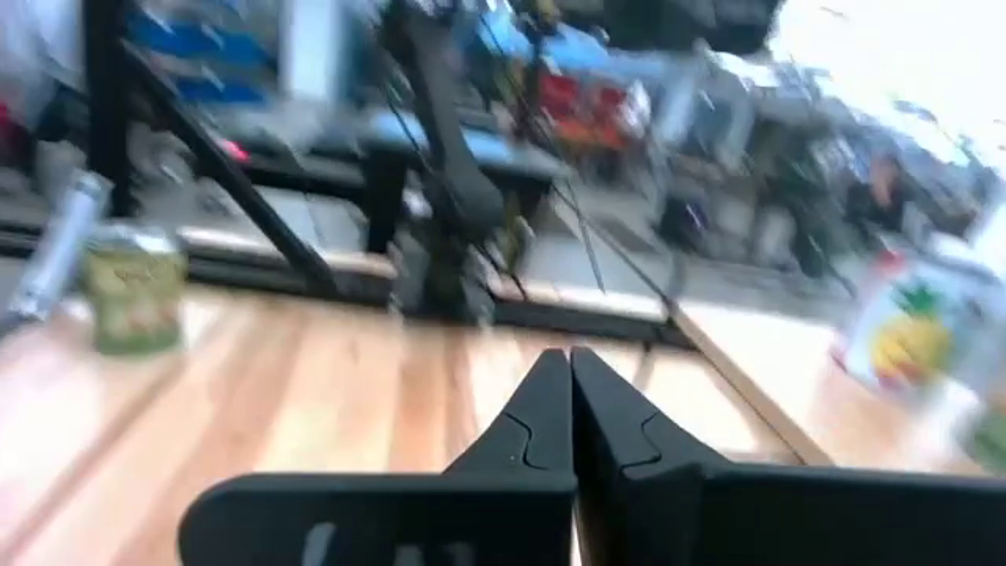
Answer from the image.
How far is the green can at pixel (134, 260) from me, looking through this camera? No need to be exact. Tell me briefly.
Close to 16 inches.

